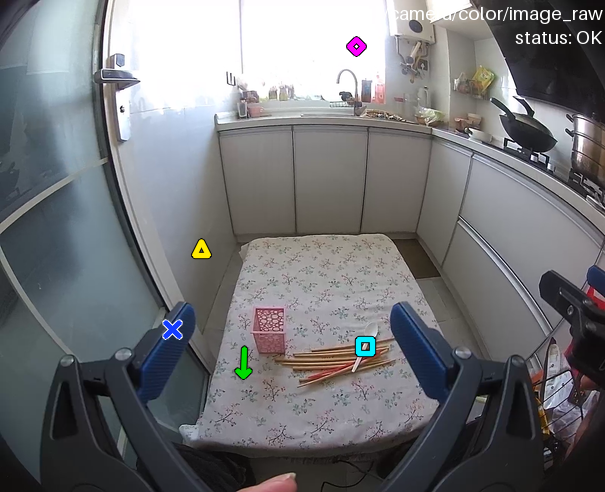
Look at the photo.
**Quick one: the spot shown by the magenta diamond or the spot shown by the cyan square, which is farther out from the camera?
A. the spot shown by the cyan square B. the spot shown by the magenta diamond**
B.

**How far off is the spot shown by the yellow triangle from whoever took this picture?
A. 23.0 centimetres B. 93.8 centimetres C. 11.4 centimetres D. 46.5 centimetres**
B.

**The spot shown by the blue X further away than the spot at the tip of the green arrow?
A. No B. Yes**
A.

